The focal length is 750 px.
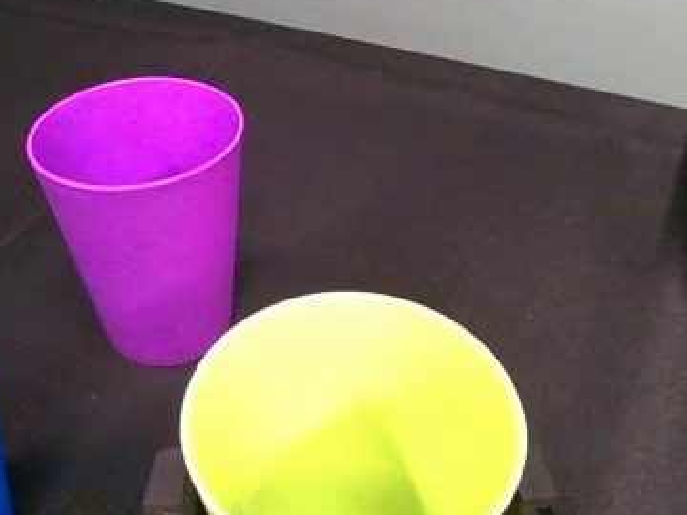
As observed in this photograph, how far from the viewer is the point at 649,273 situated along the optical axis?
29.9 centimetres

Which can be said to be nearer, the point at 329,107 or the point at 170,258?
the point at 170,258

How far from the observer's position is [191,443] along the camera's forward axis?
0.144 meters

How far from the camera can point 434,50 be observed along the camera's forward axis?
2.367 ft

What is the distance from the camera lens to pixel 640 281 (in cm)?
29.5

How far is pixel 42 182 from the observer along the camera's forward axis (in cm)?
20.4

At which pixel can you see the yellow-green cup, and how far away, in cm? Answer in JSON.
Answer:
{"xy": [352, 454], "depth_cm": 18.1}

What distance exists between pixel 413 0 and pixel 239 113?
52.7cm

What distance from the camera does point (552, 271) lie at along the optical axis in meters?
0.299

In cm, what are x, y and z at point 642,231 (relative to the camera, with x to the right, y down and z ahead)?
(12.3, -1.1, 31.8)

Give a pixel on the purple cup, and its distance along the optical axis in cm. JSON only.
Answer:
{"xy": [140, 212], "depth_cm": 20.0}

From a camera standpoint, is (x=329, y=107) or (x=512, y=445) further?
(x=329, y=107)

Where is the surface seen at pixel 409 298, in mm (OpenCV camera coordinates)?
(24, 15, 286)

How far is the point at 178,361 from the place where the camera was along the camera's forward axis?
0.835 feet

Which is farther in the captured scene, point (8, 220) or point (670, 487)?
point (8, 220)

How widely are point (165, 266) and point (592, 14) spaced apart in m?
0.535

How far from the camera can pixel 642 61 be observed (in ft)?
2.109

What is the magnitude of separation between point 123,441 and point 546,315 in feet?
0.508
